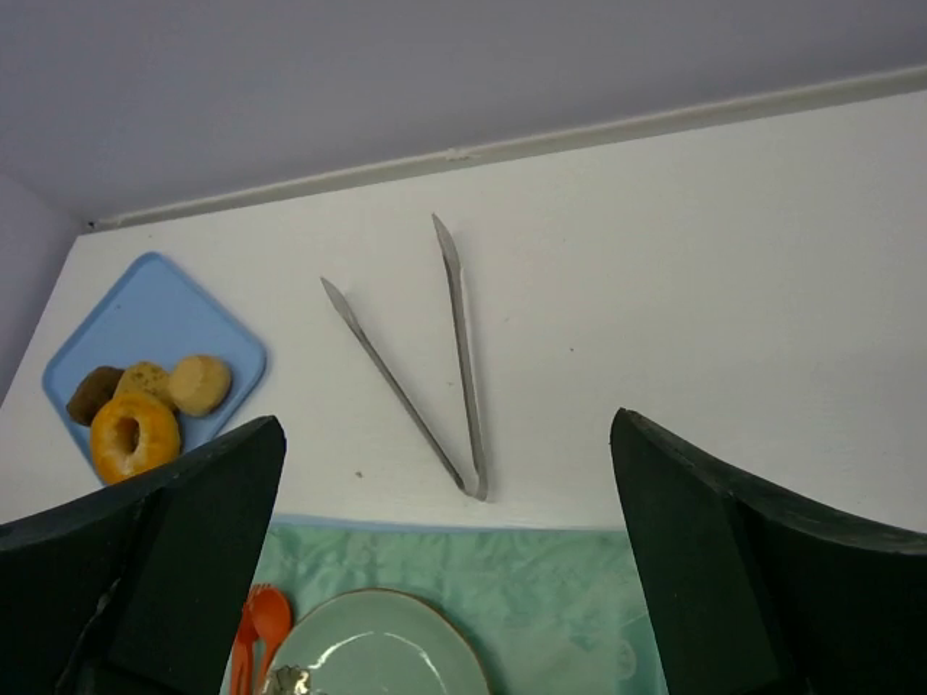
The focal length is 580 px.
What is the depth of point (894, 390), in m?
0.371
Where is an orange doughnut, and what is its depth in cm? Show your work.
Pixel: (133, 430)
Endpoints: (91, 449), (173, 416)
Apparent size = √((173 − 91)² + (449 − 416)²) = 88 px
True size ≈ 8.4 cm
Distance = focal length × true size ÷ apparent size = 580 × 8.4 ÷ 88 = 55.4 cm
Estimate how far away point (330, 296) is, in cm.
58.7
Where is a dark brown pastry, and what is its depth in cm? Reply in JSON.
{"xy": [94, 391], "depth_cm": 58.6}
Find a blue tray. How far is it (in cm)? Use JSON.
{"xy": [155, 317], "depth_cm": 68.3}
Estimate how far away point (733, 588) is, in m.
0.083
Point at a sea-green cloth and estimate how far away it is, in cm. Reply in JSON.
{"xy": [548, 607], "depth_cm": 39.3}
